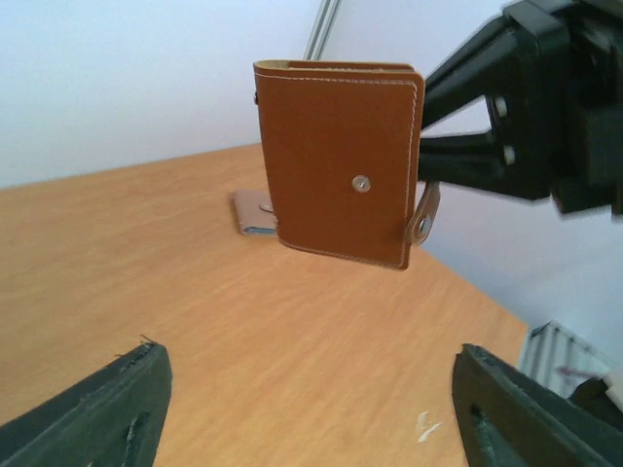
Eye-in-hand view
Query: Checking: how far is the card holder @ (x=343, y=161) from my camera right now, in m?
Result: 0.172
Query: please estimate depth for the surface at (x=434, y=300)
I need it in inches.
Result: 26.7
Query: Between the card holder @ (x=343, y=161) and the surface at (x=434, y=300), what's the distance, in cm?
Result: 57.0
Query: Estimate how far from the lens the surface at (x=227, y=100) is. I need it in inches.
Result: 30.4
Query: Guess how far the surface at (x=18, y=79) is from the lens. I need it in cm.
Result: 47.4
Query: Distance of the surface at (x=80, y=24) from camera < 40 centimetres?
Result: no
